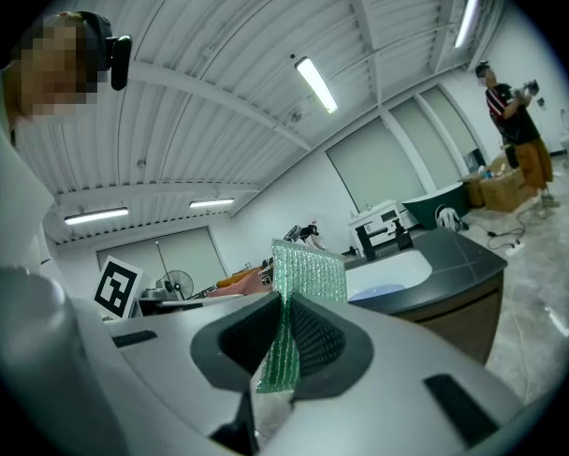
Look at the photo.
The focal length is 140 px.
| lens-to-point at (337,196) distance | 315 cm |
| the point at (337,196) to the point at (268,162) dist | 183 cm |
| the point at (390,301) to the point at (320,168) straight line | 342 cm |
